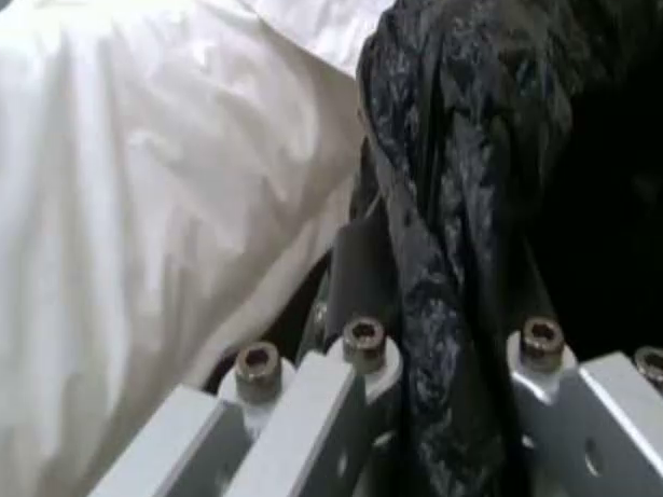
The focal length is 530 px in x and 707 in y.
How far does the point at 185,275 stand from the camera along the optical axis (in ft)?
1.28

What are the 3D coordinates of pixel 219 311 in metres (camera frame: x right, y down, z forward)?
(-0.086, 0.036, 0.424)

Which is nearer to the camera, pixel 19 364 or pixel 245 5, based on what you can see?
pixel 19 364

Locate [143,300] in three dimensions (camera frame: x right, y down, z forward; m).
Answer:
(-0.122, 0.025, 0.360)

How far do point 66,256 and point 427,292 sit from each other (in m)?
0.28

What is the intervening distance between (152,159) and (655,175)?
32.6cm

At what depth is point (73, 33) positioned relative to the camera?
37.8cm

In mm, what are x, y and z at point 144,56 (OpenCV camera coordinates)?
(-142, -111, 412)

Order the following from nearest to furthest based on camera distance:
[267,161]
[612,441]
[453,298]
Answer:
1. [612,441]
2. [453,298]
3. [267,161]

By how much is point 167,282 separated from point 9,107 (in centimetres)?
12.3

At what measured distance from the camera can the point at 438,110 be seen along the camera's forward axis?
0.379 feet

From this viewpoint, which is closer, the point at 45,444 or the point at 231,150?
the point at 45,444

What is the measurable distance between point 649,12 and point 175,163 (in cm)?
33.1

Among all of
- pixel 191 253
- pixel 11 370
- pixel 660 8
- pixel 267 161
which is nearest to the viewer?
pixel 660 8

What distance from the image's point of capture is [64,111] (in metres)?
0.35

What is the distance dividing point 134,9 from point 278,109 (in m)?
0.14

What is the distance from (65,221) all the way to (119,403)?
0.292 ft

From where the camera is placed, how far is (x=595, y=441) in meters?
0.08

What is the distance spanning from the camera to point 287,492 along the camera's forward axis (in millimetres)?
71

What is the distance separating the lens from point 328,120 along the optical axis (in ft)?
1.81

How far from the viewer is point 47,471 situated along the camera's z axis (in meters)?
0.30

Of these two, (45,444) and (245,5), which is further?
(245,5)

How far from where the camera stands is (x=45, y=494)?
298 mm
